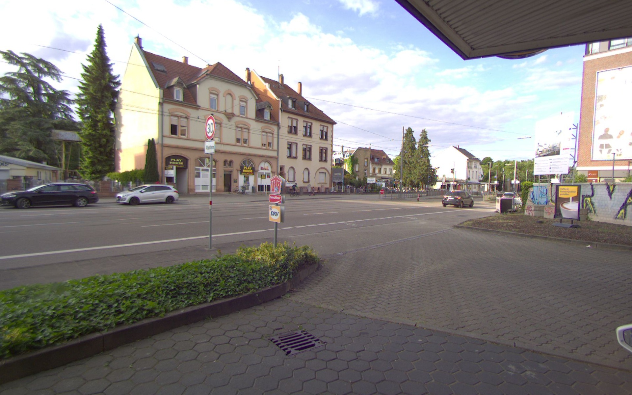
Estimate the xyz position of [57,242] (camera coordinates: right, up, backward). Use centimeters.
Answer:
(-716, -111, -890)

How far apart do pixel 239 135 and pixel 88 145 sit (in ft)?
58.6

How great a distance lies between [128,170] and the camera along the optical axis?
3372 centimetres

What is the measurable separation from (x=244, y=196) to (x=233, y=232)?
23.0 metres

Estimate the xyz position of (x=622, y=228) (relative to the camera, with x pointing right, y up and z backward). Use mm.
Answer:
(10317, -939, -10999)

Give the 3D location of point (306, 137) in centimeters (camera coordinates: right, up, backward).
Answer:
(-179, 912, -4912)

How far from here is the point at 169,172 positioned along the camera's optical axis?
104ft

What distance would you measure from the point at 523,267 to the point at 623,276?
148cm

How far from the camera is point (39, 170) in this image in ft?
130

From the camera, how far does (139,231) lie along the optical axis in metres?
10.9

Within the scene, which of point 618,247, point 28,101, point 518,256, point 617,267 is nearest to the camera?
point 617,267

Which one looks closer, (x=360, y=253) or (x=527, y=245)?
(x=360, y=253)

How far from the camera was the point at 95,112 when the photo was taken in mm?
38053

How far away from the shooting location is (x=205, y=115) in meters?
8.34

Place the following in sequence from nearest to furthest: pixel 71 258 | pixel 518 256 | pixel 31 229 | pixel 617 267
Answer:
1. pixel 617 267
2. pixel 71 258
3. pixel 518 256
4. pixel 31 229

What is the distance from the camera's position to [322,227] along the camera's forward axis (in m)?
13.3

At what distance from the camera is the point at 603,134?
31.6m

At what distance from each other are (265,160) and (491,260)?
38.5 metres

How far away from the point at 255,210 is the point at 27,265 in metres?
12.8

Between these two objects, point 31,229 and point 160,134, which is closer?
point 31,229

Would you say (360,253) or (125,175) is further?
(125,175)

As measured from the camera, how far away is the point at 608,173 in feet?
103

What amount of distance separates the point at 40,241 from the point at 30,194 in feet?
47.0
